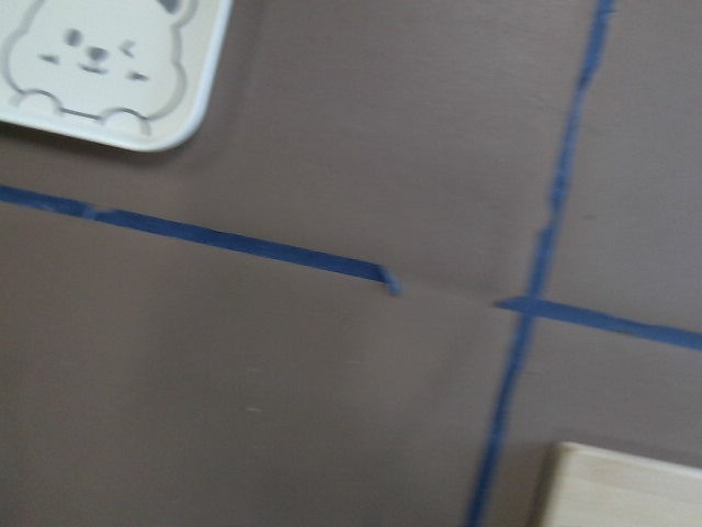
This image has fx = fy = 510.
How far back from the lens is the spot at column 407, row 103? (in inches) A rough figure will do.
12
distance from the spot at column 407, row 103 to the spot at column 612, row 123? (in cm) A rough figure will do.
12
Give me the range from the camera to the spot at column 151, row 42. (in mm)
307
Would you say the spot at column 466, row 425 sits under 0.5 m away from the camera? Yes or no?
yes
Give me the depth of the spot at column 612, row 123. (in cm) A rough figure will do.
30
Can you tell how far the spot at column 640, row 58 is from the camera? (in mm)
303
